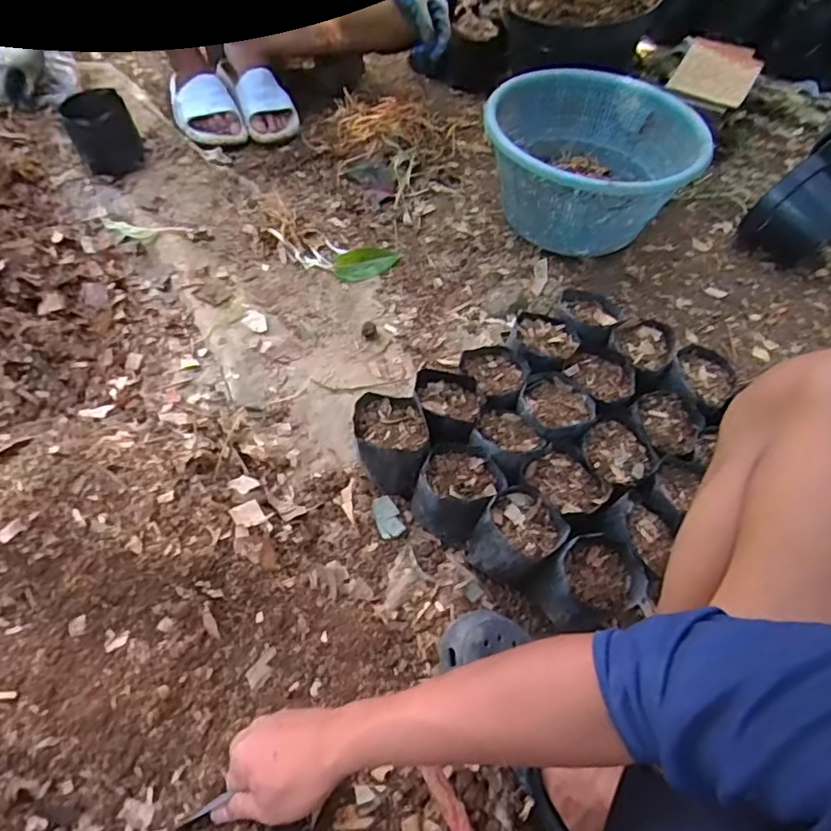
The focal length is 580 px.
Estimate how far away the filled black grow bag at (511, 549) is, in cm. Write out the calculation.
Edges: (477, 571), (546, 502)
Real size ≈ 11.7 cm
Size in the image = √((546 - 477)² + (571 - 502)²) = 98 px
Depth = focal length × real size / size in the image = 580 × 11.7 / 98 = 69.2 cm
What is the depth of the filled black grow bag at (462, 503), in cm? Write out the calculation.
Edges: (479, 454), (425, 530)
Real size ≈ 11.8 cm
Size in the image = √((479 - 425)² + (530 - 454)²) = 93 px
Depth = focal length × real size / size in the image = 580 × 11.8 / 93 = 73.6 cm
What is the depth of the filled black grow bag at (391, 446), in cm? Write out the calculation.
Edges: (390, 397), (390, 496)
Real size ≈ 13.0 cm
Size in the image = 496 - 397 = 99 px
Depth = focal length × real size / size in the image = 580 × 13.0 / 99 = 76.2 cm
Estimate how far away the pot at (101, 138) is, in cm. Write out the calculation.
Edges: (82, 90), (123, 176)
Real size ≈ 17.8 cm
Size in the image = √((123 - 82)² + (176 - 90)²) = 95 px
Depth = focal length × real size / size in the image = 580 × 17.8 / 95 = 108.7 cm
